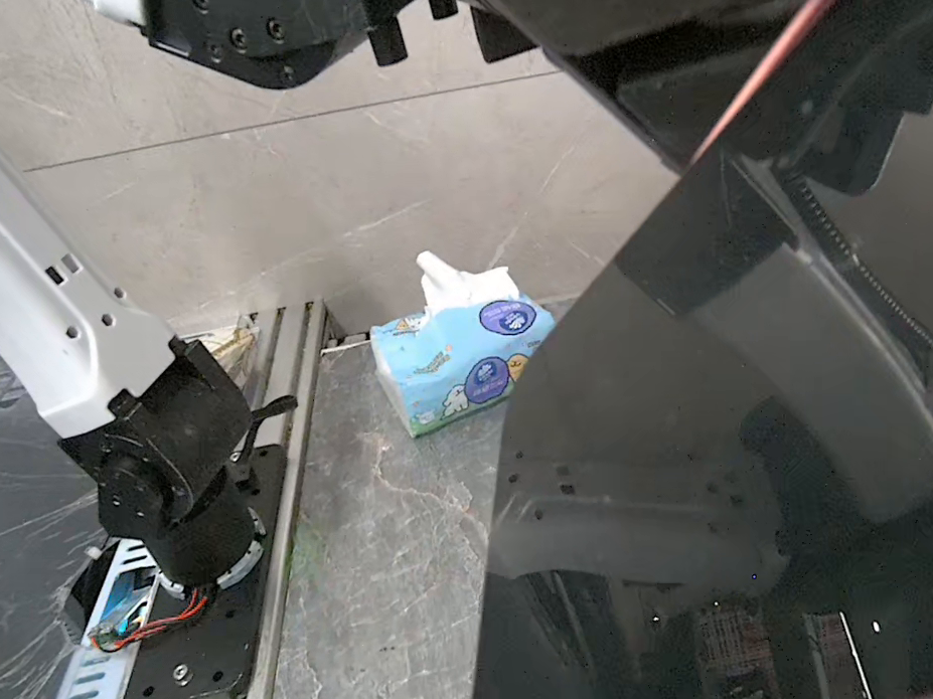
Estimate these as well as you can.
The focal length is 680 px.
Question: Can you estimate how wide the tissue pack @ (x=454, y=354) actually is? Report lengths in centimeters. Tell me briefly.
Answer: Around 8.0 cm, I'd say.

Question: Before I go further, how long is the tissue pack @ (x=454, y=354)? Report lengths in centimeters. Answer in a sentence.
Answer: I'd guess 14.0 cm.

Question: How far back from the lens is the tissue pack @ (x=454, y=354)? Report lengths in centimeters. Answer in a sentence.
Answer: It's 51.8 cm away.

